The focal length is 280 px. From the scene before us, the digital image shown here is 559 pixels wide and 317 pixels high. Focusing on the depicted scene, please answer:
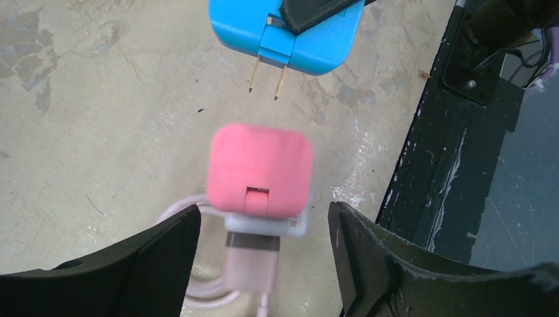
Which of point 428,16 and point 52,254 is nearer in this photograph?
point 52,254

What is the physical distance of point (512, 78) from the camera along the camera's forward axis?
0.37 meters

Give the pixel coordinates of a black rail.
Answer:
(448, 146)

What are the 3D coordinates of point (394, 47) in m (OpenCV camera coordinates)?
(0.141, -0.144, 0.359)

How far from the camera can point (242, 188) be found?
0.513ft

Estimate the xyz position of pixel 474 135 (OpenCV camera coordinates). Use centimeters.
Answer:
(23.4, -3.1, 34.4)

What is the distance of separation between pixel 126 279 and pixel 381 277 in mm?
69

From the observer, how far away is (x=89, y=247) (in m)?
0.27

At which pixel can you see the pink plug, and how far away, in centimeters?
(259, 170), 15.8 centimeters

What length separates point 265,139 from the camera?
0.525 ft

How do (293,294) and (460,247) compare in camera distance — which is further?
(460,247)

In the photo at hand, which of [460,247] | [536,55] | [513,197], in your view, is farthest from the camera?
[536,55]

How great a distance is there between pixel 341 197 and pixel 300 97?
4.80 inches

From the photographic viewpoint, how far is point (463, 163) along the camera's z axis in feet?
1.10

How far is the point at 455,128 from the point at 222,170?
0.31m

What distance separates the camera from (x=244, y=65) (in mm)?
326

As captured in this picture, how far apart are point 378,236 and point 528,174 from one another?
0.36 m

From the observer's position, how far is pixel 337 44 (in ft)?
0.41

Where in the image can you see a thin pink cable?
[198, 290]

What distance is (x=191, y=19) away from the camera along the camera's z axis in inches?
12.88

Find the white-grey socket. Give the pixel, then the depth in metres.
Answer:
(267, 226), 0.182 metres
